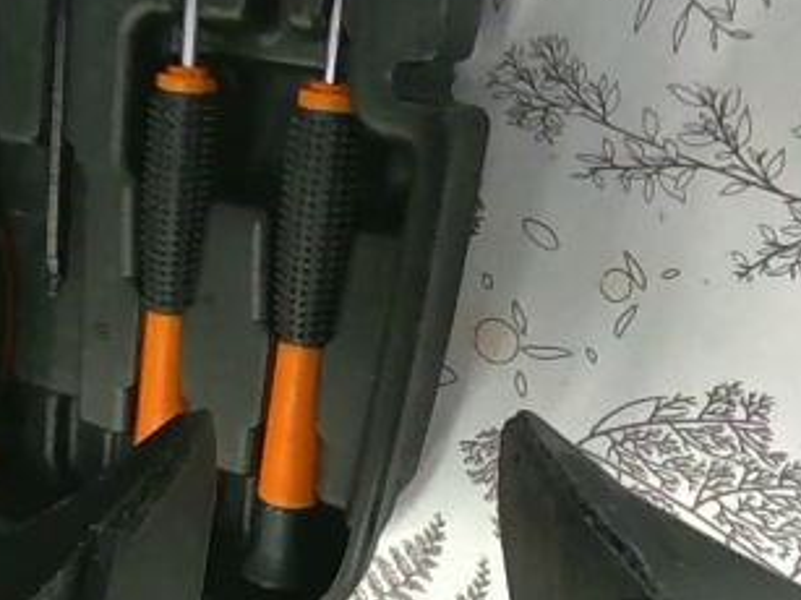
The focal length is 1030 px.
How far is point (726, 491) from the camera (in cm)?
18.3
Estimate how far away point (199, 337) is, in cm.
19.6
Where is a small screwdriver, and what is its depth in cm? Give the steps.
Position in the image: (324, 142)
Edge pixels: (277, 219), (353, 226)
Apparent size = sqrt((353 - 277)^2 + (226 - 219)^2) = 76 px
Actual size: about 1.4 cm
Distance = focal length * actual size / apparent size = 1030 * 1.4 / 76 = 19.0 cm
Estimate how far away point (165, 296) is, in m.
0.195
